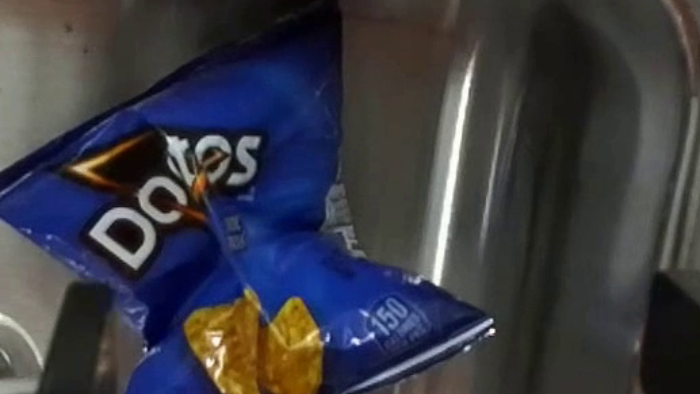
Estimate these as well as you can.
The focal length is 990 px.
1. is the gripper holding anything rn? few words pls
nothing clearly gripped
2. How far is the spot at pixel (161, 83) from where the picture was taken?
32.3 centimetres
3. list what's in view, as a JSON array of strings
["blue Doritos bag", "shiny metal surface with a raised curved part", "black gripper fingers"]
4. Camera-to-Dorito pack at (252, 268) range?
31.2 centimetres
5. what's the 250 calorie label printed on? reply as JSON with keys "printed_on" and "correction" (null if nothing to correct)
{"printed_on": "blue Doritos bag", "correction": "the label says 150, not 250"}
